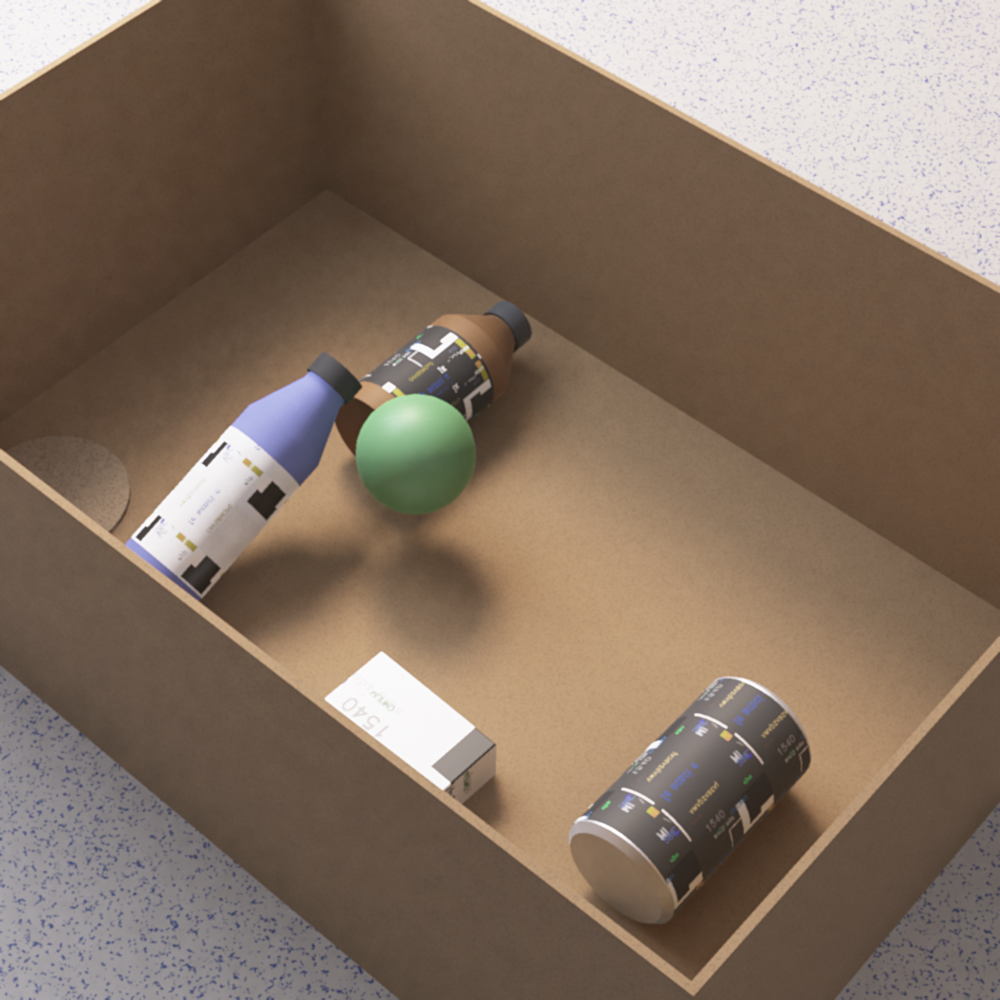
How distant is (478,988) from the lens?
923 millimetres

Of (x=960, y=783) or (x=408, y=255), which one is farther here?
(x=408, y=255)

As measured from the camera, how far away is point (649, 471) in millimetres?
1221

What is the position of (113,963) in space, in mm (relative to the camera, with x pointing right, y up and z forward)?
(-191, -229, 1019)

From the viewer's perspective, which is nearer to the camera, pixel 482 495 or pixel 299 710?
pixel 299 710

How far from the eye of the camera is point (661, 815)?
99.6 cm

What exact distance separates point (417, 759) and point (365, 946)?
0.348ft

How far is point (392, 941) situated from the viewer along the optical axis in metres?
0.964

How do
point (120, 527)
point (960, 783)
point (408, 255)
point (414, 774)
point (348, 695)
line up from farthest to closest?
point (408, 255) > point (120, 527) > point (348, 695) > point (960, 783) > point (414, 774)

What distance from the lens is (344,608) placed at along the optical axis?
115.5 cm

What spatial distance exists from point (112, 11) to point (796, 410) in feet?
2.088

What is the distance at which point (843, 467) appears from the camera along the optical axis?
117.7cm

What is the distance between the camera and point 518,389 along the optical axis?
4.143 ft

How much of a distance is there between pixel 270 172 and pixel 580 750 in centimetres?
45.1

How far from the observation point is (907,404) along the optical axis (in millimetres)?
1107

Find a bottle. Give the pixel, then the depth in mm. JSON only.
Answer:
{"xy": [444, 367], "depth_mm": 1196}

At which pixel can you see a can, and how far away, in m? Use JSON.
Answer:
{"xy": [690, 800], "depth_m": 1.003}

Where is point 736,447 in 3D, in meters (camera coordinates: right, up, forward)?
(0.142, 0.031, 1.234)

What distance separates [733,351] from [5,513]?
0.432 meters
